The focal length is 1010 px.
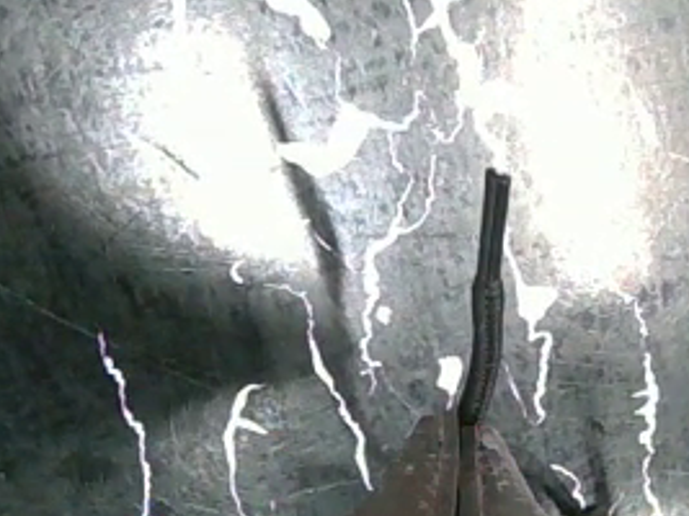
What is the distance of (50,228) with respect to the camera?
0.152 m

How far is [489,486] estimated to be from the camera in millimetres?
112

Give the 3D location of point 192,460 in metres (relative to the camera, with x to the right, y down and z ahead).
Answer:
(-0.025, 0.033, 0.168)

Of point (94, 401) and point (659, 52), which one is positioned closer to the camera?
point (94, 401)

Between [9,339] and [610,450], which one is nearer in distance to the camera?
[9,339]

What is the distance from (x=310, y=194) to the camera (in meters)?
0.165

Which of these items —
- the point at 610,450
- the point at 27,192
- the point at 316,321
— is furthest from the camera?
the point at 610,450

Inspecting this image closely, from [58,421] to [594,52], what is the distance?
10.9 centimetres

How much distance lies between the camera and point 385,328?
0.575 ft

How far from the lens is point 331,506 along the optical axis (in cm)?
17.9

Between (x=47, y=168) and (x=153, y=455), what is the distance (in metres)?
0.048

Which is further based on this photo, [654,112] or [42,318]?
[654,112]

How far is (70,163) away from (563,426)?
104mm

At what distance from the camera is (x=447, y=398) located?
0.183 m

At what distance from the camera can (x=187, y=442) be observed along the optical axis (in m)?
0.167

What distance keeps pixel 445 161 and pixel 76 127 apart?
0.059m

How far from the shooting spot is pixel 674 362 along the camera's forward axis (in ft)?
0.659

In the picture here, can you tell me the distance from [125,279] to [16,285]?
15 mm

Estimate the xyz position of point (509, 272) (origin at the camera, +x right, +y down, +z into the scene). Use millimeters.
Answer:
(30, 3, 181)

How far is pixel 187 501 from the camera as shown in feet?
0.556

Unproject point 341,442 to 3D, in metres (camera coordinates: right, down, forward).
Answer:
(0.000, 0.033, 0.177)

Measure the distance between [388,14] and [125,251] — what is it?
0.055 meters

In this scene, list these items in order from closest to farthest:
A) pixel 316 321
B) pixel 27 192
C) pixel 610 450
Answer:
pixel 27 192 → pixel 316 321 → pixel 610 450
